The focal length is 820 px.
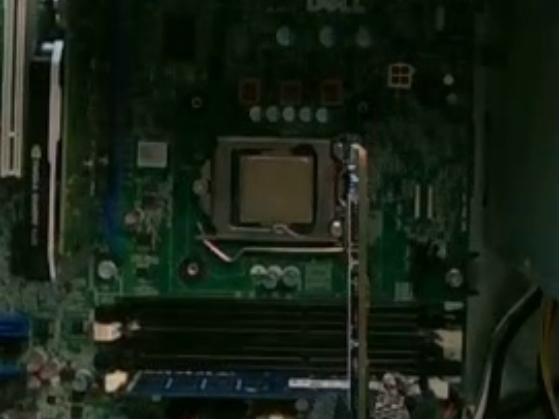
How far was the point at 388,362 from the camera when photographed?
37.0 centimetres

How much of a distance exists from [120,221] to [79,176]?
5.8 cm

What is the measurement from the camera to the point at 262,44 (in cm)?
36.4

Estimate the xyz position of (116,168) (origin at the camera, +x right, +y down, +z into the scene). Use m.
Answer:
(-0.073, -0.019, 0.369)

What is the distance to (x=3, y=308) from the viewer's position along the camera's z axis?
1.249ft

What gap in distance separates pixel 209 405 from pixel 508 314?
0.451 feet

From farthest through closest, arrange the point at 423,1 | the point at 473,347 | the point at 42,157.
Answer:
the point at 473,347 > the point at 423,1 > the point at 42,157

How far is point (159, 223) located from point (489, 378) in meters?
0.164

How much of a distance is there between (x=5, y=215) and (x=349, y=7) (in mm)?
182

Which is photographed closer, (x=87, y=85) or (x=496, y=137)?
(x=87, y=85)

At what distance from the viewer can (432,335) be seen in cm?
36.7

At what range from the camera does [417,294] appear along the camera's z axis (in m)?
0.376

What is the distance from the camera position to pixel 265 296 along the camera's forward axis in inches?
14.86

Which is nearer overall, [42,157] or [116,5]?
[42,157]

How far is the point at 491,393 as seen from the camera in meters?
0.379

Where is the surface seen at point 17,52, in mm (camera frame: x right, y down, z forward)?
(-115, -69, 356)

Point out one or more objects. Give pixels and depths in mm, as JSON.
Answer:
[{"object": "green motherboard", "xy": [166, 122], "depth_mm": 370}]

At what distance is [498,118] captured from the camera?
0.361 meters
